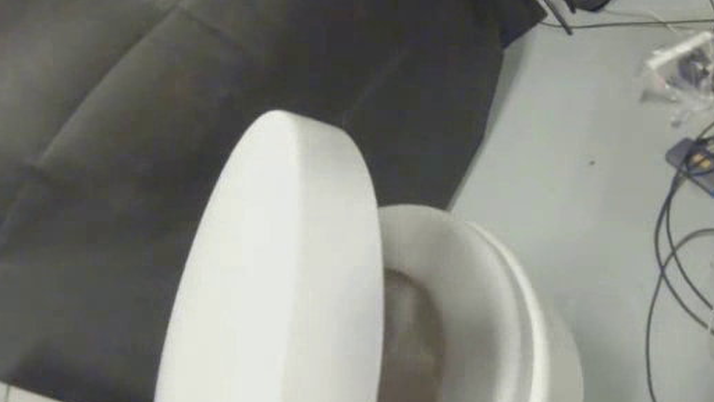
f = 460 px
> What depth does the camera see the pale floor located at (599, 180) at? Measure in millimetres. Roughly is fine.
Roughly 677 mm
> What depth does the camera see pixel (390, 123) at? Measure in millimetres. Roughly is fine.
Roughly 785 mm
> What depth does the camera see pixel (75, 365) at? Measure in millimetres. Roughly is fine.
Roughly 549 mm
